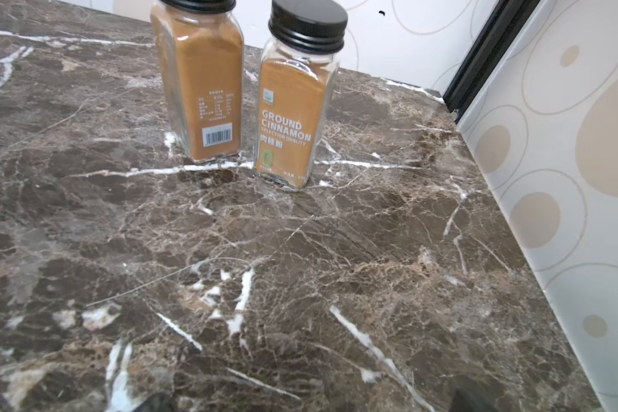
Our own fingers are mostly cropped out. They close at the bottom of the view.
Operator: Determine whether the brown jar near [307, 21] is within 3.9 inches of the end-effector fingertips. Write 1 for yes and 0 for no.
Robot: 0
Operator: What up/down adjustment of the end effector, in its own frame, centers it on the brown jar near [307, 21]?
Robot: 4.5 inches up
